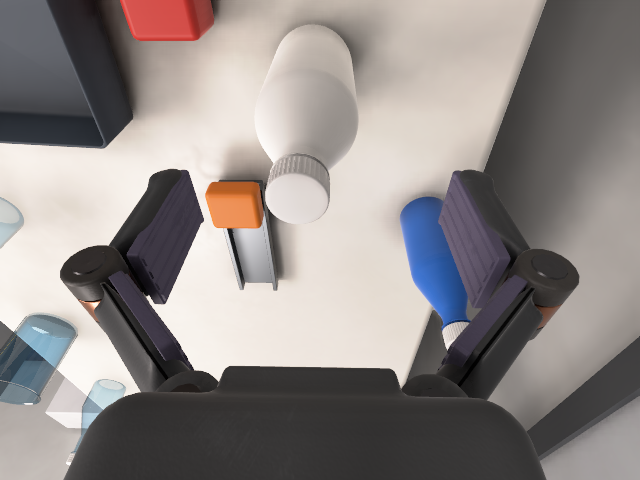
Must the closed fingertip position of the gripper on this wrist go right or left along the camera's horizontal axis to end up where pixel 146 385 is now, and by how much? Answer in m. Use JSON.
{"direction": "left", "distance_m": 0.039}

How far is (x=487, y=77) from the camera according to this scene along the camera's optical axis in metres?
0.317

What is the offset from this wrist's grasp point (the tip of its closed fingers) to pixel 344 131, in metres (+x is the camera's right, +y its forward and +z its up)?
(0.015, 0.073, 0.048)

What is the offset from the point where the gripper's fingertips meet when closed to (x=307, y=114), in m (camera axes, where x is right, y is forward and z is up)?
(-0.007, 0.057, 0.052)

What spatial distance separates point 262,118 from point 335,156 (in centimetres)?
5.1

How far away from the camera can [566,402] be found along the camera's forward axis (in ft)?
2.046

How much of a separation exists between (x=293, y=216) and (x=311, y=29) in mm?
184

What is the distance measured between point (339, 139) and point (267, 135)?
4.3cm

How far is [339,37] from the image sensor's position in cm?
28.8

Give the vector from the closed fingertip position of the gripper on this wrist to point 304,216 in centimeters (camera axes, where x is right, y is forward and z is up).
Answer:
(-0.8, 4.1, -0.6)

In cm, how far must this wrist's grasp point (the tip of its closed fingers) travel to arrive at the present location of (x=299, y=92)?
9.3

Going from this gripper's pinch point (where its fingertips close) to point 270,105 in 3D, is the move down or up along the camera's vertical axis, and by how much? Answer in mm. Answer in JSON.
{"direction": "up", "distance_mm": 62}

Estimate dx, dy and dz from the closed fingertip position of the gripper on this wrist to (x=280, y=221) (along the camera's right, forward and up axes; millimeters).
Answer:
(-51, 308, 6)

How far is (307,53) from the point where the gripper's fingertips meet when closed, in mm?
141

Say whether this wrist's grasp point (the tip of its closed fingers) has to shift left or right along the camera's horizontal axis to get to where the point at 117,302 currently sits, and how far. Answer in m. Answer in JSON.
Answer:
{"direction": "left", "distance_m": 0.050}

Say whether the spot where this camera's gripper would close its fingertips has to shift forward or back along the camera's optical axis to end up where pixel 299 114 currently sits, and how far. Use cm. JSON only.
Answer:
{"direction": "forward", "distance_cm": 5.7}

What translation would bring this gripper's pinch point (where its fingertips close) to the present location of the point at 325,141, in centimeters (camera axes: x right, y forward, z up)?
(0.3, 5.7, 3.7)

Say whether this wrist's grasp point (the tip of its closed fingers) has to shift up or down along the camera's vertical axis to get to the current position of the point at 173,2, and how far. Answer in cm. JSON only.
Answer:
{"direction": "up", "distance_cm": 14.7}

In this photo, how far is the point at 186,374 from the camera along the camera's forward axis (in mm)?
71

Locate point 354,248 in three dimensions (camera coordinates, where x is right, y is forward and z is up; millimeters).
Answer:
(47, 474, -12)
